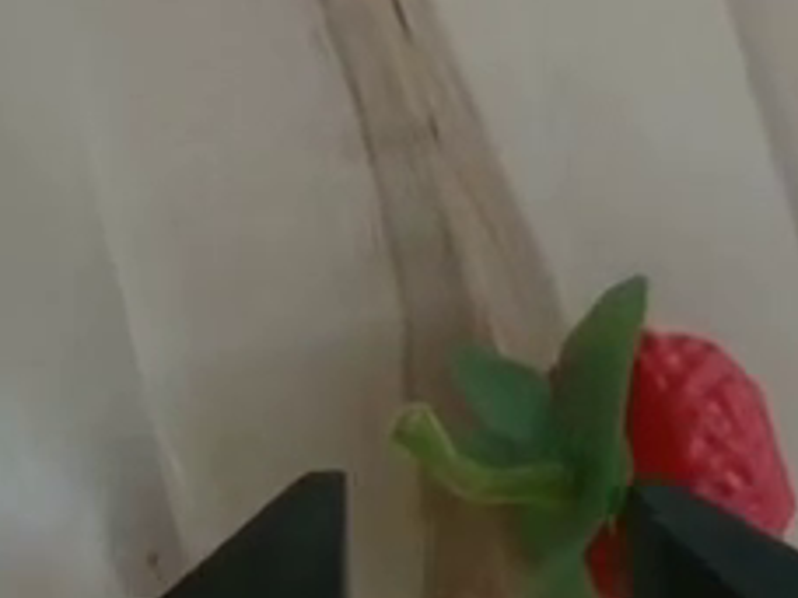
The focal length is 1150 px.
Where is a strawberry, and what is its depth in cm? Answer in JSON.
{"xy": [645, 407], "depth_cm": 12.2}
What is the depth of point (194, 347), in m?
0.14
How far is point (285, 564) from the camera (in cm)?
8.3
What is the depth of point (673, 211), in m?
0.15
